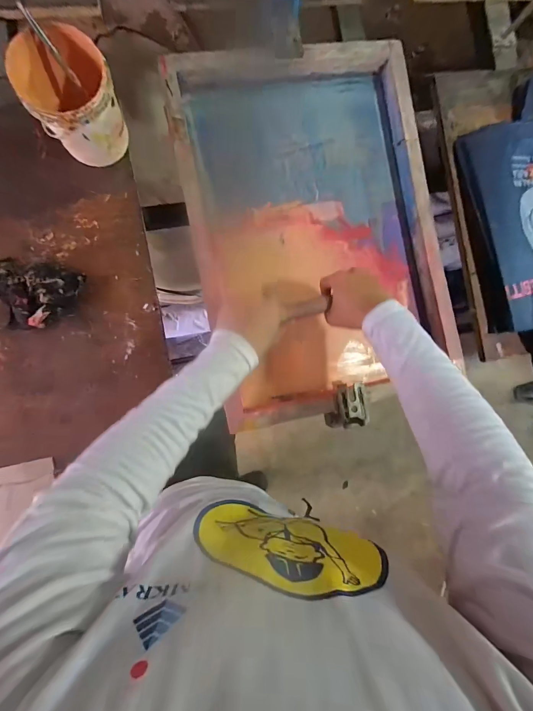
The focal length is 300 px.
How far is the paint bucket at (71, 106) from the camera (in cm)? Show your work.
Endpoints: (29, 28), (99, 168)
True size ≈ 23.7 cm
Size in pixels = √((99 − 29)² + (168 − 28)²) = 157 px
Depth = focal length × true size ÷ size in pixels = 300 × 23.7 ÷ 157 = 45.3 cm
